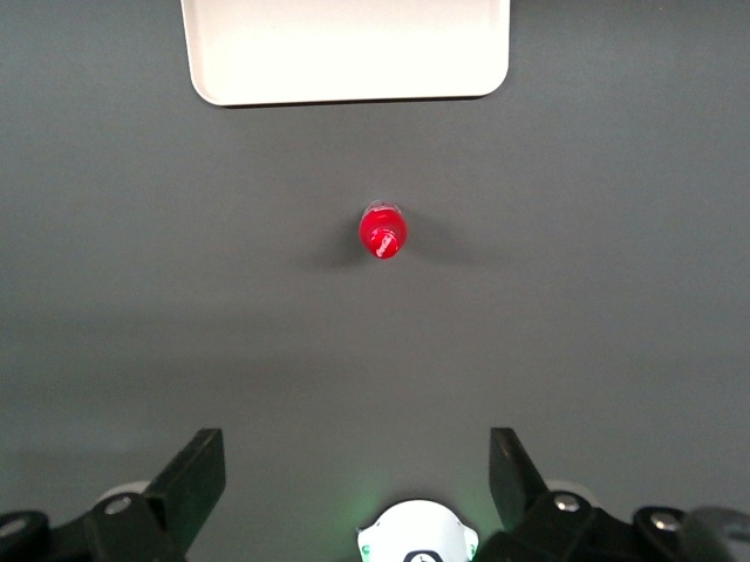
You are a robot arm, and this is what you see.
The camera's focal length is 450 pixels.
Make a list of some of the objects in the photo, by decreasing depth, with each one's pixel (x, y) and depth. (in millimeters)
1. white plastic device: [240, 52], 533 mm
2. red bottle: [383, 228], 437 mm

